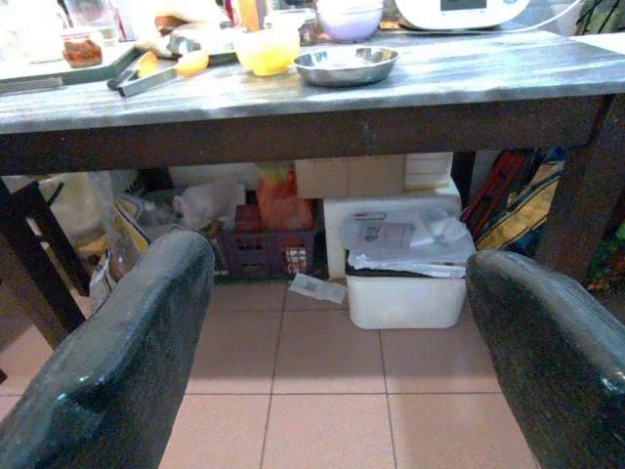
Depth difference? the surface at (279, 300) vs. the surface at (93, 320). Give it in centimetres.
The depth gap between the surface at (93, 320) and the farther surface at (279, 300) is 117.0 cm.
How far back from the surface at (125, 302) is the surface at (341, 285) along the optical axis (centimetres)?
The depth of the surface at (341, 285) minus the depth of the surface at (125, 302) comes out to 117.9 cm.
Depth reading at the surface at (436, 178) (centimetres)?
Along the camera's viewing axis, the surface at (436, 178) is 113.2 cm out.
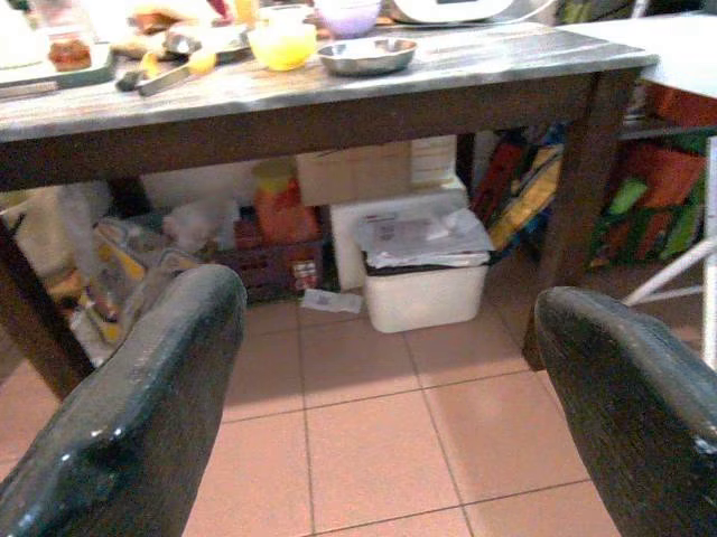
Depth difference? the surface at (394, 321) vs. the surface at (118, 123). Give it in centimetres.
The depth gap between the surface at (118, 123) and the farther surface at (394, 321) is 61.1 cm.
How far back from the surface at (283, 47) is the surface at (413, 448) along the optical axis (centimetres)?
The depth of the surface at (413, 448) minus the depth of the surface at (283, 47) comes out to 27.0 cm.
Depth reading at the surface at (483, 363) (centimetres)?
Along the camera's viewing axis, the surface at (483, 363) is 113.6 cm out.
